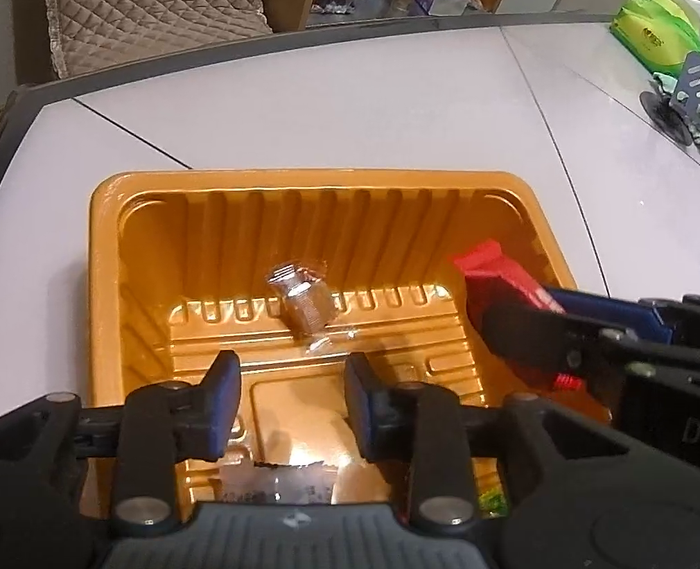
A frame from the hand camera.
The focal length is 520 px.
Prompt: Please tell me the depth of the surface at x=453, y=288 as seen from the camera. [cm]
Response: Depth: 29.2 centimetres.

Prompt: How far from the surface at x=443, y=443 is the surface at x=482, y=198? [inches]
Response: Just about 7.6 inches.

